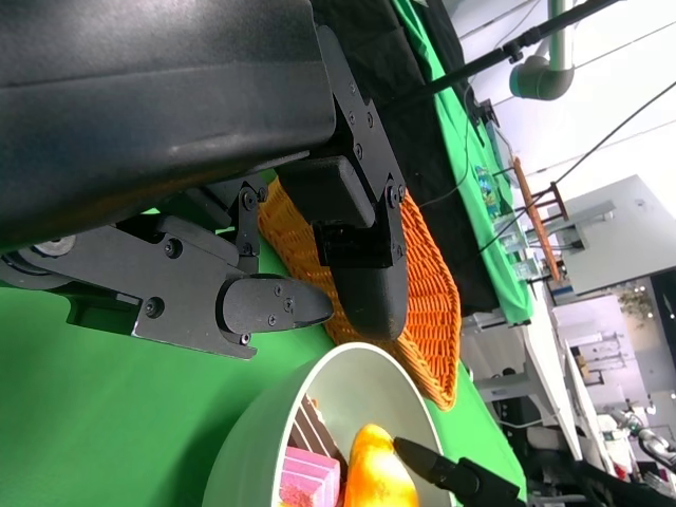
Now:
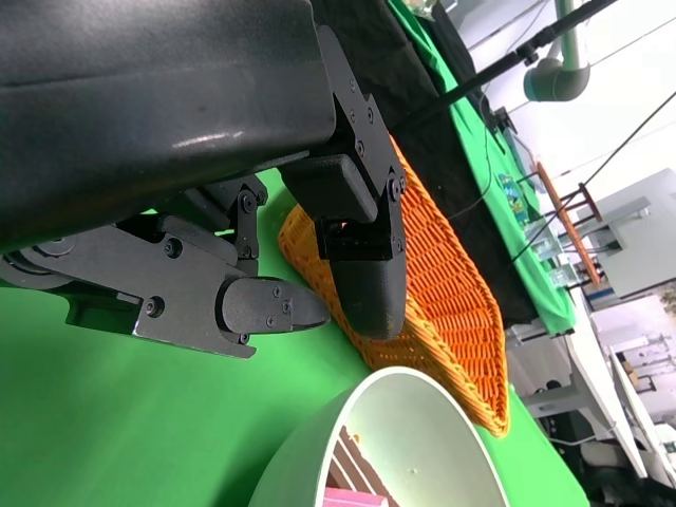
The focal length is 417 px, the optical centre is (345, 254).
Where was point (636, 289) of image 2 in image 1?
[593, 288]
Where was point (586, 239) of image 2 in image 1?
[553, 236]
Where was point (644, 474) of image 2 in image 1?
[580, 457]
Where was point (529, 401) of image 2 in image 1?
[483, 385]
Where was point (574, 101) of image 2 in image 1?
[555, 101]
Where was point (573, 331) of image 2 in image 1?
[529, 322]
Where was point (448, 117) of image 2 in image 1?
[432, 106]
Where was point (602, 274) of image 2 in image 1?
[566, 271]
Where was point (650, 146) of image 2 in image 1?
[622, 152]
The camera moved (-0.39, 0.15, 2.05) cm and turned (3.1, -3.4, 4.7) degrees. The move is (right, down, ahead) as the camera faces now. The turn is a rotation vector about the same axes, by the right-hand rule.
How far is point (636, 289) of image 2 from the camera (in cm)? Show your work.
In image 1: (593, 288)
Lens distortion: small
Without the rotation = (593, 288) rotated by (-3.1, 3.4, -4.7) degrees = (632, 290)
Shift in x = 632 - 636 = -4 px, too small to triangulate
Depth ≈ 120.0 cm
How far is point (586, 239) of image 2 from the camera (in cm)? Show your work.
In image 1: (553, 236)
Lens distortion: small
Without the rotation = (553, 236) rotated by (-3.1, 3.4, -4.7) degrees = (583, 240)
Shift in x = 583 - 586 = -3 px, too small to triangulate
Depth ≈ 139.4 cm
